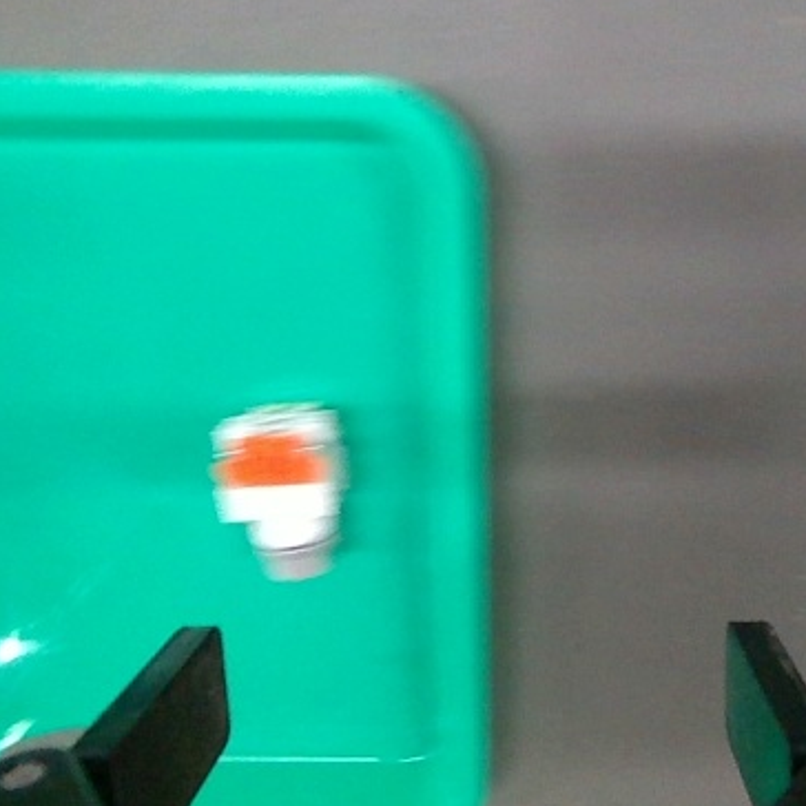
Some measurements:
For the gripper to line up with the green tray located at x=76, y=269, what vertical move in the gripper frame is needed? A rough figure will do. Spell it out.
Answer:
Up eight centimetres.
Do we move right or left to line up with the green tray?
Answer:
Left.
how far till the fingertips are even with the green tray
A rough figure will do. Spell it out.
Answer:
Fifteen centimetres.
